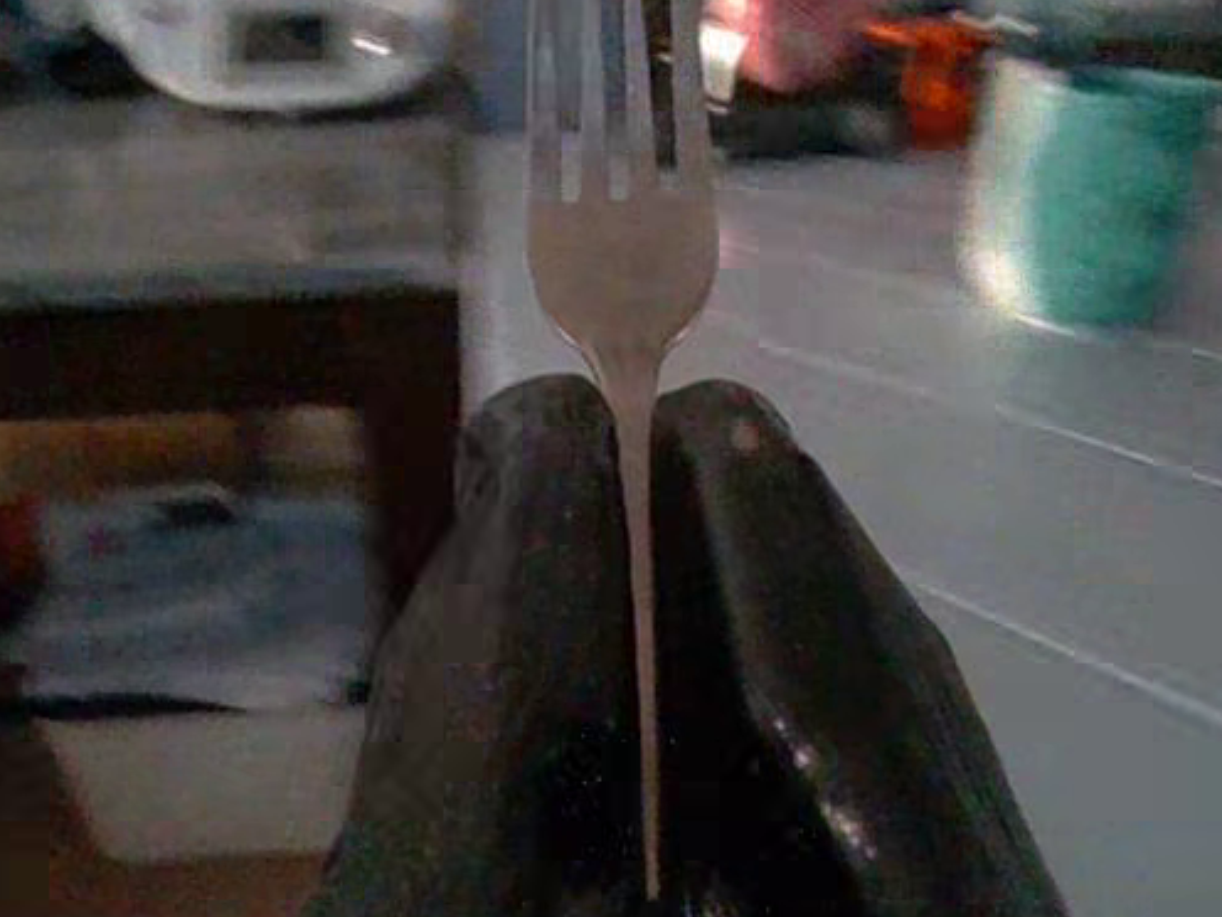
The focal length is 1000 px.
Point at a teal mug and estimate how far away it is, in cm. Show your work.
Position in the image: (1090, 154)
Endpoints: (973, 163), (1191, 216)
Span in the image = √((1191 - 973)² + (216 - 163)²) = 224 px
Physical span ≈ 7.7 cm
Depth = focal length · physical span / span in the image = 1000 · 7.7 / 224 = 34.4 cm
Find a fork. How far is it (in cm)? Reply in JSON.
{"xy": [624, 264], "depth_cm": 11.4}
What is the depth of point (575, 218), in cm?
11.8
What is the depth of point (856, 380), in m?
0.34
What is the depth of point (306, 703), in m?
0.89
